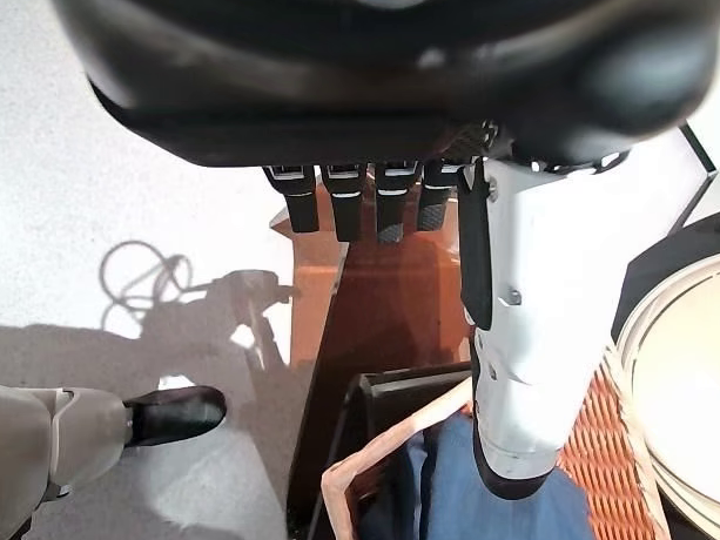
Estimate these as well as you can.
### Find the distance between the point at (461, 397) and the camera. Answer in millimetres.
From the viewpoint of this photo, the point at (461, 397) is 213 millimetres away.

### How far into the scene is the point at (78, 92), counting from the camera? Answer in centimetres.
From the viewpoint of this photo, the point at (78, 92) is 51.1 centimetres away.

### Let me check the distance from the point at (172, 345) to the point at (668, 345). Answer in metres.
The 3D distance between the point at (172, 345) and the point at (668, 345) comes to 0.581 metres.

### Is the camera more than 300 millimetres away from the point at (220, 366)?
yes

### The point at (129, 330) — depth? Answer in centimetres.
The point at (129, 330) is at a depth of 47.8 centimetres.

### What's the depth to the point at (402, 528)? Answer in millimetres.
Along the camera's viewing axis, the point at (402, 528) is 200 millimetres out.

